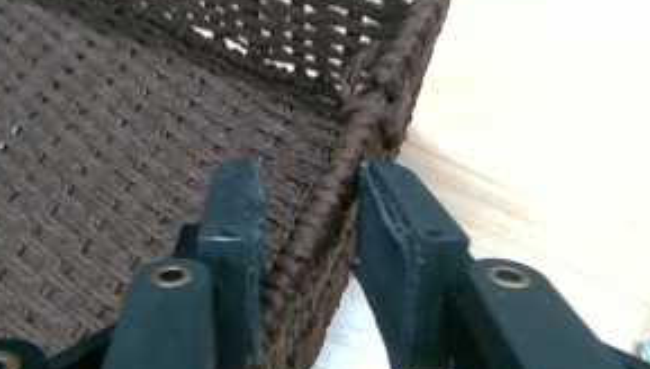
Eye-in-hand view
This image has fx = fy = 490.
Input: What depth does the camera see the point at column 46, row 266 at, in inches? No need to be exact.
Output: I'd say 8 in.
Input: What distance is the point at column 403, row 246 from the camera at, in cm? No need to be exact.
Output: Maybe 8 cm.
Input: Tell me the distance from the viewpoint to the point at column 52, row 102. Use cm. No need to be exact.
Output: 24 cm, roughly.
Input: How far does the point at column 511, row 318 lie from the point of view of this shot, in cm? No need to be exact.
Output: I'd estimate 6 cm.
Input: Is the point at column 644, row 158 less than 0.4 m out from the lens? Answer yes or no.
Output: yes
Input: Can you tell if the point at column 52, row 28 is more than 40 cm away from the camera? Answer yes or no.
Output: no
